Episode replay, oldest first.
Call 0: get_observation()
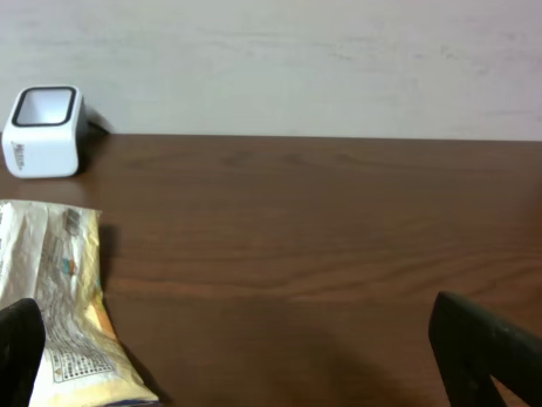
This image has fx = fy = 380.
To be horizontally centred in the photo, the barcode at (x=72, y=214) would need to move right.
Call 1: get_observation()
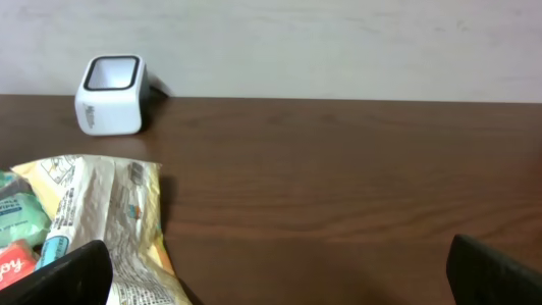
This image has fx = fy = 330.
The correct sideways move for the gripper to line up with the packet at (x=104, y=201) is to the left.
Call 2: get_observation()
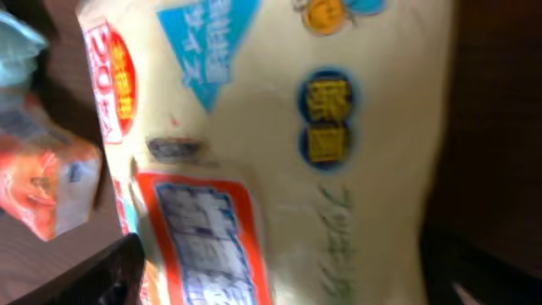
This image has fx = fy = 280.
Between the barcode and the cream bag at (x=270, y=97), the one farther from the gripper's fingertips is the barcode.
